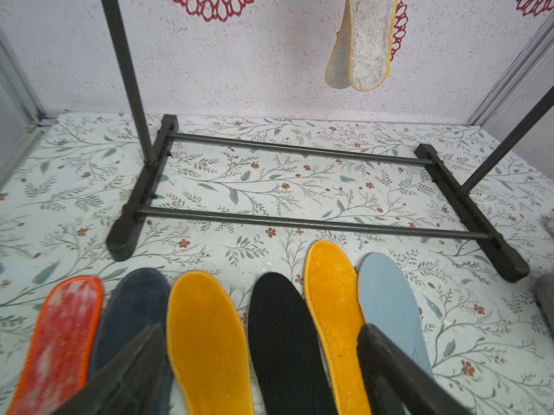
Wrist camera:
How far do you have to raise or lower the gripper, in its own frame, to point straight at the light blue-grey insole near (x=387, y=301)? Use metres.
0.149 m down
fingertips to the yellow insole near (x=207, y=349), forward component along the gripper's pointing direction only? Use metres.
about 0.088 m
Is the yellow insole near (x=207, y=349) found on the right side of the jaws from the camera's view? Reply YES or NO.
NO
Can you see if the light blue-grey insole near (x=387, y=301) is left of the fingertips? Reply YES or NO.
NO
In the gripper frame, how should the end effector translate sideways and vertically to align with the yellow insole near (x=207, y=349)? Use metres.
0.061 m left / 0.143 m down
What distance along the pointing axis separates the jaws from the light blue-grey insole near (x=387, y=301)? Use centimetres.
about 15.0 cm
